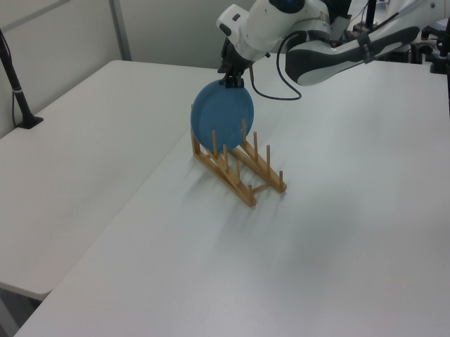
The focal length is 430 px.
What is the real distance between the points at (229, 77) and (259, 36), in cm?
22.5
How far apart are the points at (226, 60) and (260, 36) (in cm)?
21.0
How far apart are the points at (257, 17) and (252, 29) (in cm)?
3.4
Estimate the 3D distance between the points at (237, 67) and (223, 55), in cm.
10.1
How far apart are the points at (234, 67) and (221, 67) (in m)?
0.092
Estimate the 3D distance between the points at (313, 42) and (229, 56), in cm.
22.0
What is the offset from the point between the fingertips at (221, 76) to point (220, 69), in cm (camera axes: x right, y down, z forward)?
-0.4, -1.6, -1.0
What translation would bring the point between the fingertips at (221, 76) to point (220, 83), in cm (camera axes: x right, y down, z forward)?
-0.4, 2.0, -1.4
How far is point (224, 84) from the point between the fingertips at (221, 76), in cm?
2.9
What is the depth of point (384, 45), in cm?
82.4
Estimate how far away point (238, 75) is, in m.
1.038
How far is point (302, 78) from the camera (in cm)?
88.1
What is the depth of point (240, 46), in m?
0.940
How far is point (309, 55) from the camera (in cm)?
85.4
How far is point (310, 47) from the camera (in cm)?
85.6
